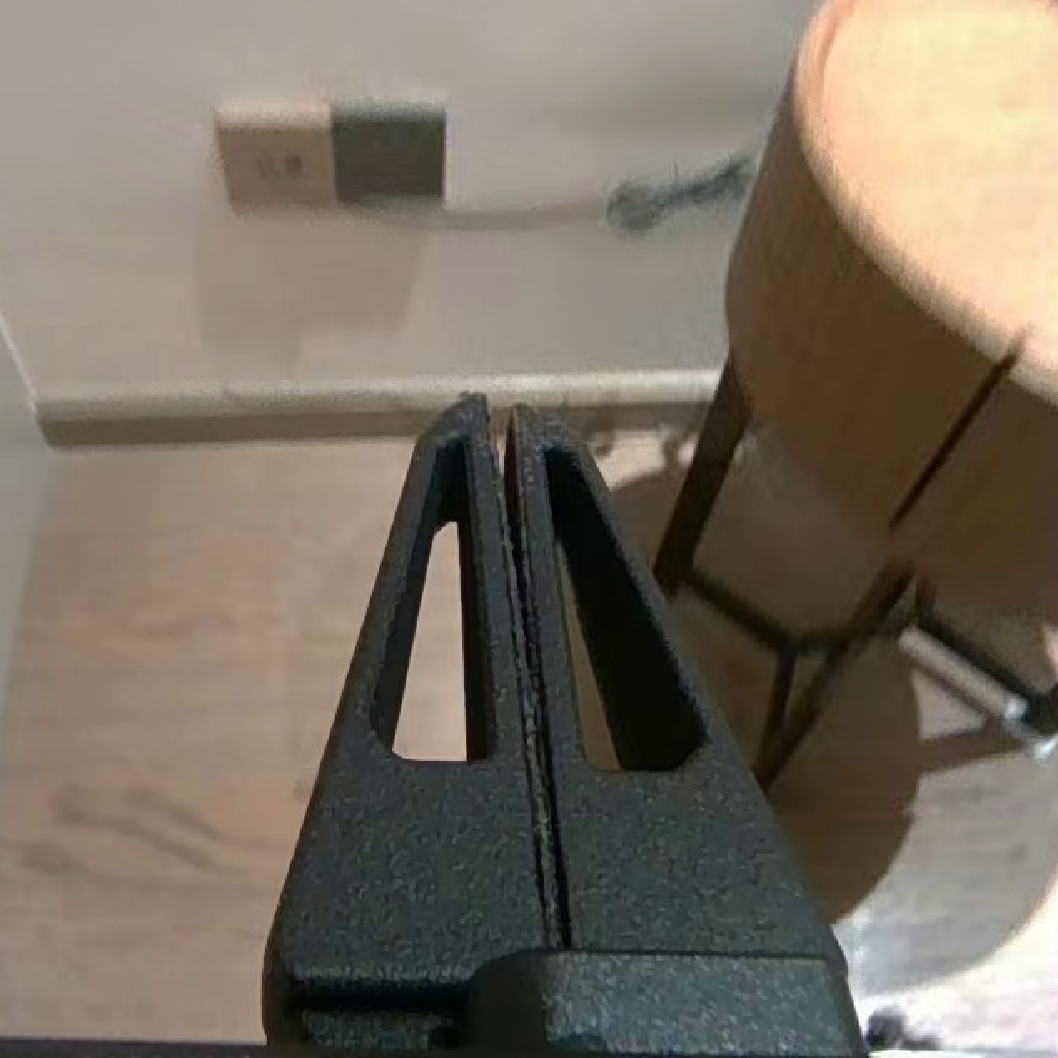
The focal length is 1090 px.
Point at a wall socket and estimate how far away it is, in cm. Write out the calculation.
Pixel: (316, 154)
Endpoints: (220, 157), (444, 148)
Size in the image = sqrt((444 - 220)^2 + (157 - 148)^2) = 224 px
True size ≈ 17.2 cm
Distance = focal length * true size / size in the image = 1090 * 17.2 / 224 = 83.7 cm
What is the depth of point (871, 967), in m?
0.839
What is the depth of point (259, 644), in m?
1.003
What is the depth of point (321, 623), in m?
1.014
